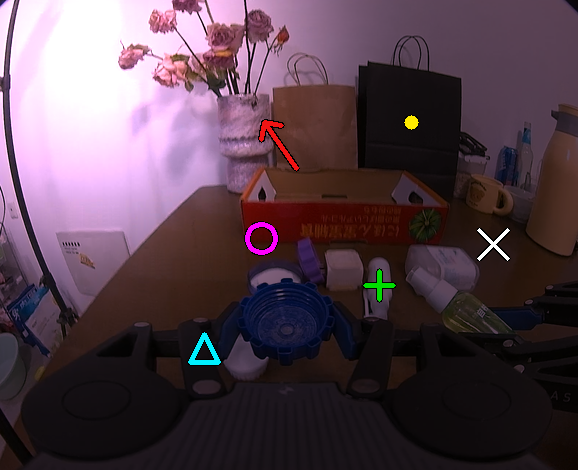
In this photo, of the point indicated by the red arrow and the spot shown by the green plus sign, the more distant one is the point indicated by the red arrow.
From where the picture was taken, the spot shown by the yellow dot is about 56.1 centimeters away.
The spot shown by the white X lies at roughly 41.3 centimeters from the camera.
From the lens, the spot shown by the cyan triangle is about 8.0 centimeters away.
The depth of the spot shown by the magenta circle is 42.4 centimeters.
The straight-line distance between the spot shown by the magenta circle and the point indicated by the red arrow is 32.0 centimeters.
